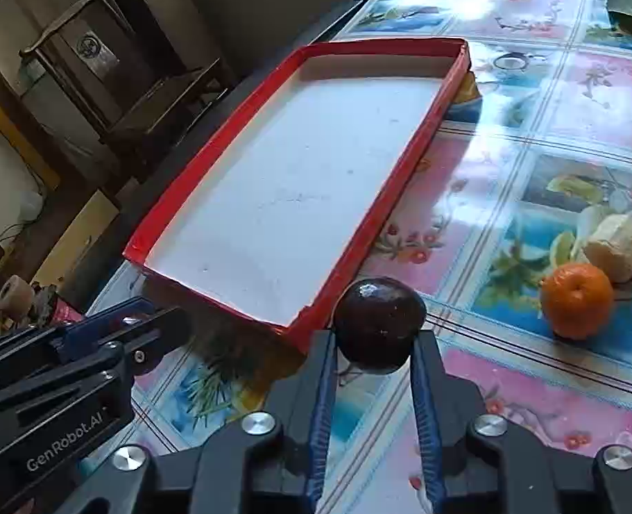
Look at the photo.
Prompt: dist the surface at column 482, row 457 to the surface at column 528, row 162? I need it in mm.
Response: Roughly 241 millimetres.

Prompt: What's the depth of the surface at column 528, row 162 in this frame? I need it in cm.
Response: It's 25.6 centimetres away.

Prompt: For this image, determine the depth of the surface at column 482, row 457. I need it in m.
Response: It's about 0.069 metres away.

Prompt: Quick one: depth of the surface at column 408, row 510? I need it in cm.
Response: Somewhere near 17.0 centimetres.

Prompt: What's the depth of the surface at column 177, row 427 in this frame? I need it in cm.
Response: Roughly 25.0 centimetres.

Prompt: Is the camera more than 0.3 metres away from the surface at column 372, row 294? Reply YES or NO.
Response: NO

